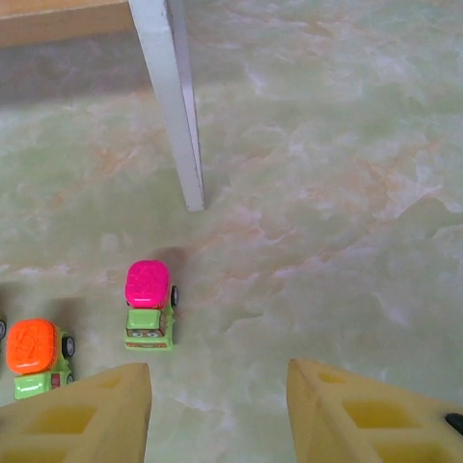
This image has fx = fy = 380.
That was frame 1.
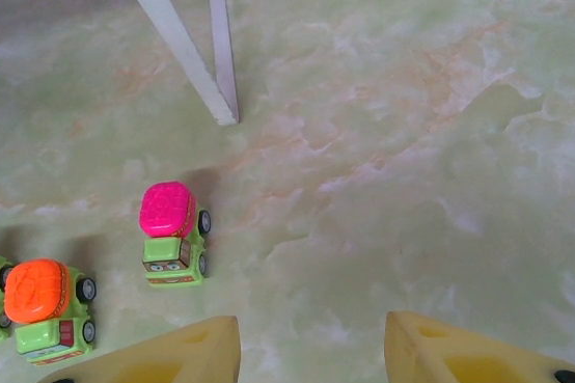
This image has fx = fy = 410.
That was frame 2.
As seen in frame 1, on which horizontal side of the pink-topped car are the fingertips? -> right
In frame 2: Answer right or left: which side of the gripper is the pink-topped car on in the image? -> left
